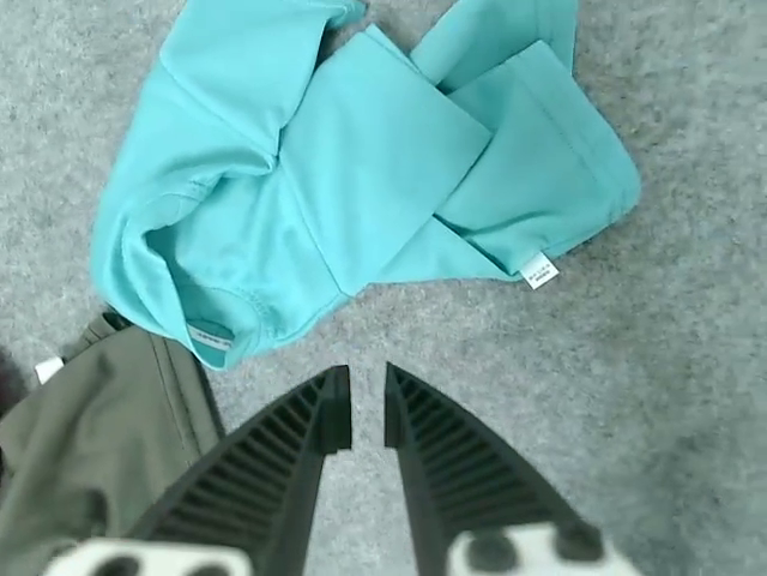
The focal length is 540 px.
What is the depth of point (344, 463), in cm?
28.3
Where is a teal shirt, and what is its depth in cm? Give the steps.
Pixel: (349, 180)
Endpoints: (97, 217), (572, 75)
Size in pixels = √((572 − 97)² + (217 − 75)²) = 496 px
Actual size ≈ 24.0 cm
Depth = focal length × actual size / size in pixels = 540 × 24.0 / 496 = 26.1 cm
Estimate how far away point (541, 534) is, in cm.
7.6
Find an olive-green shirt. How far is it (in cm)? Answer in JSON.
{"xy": [84, 445], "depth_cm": 29.3}
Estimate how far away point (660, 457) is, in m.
0.256
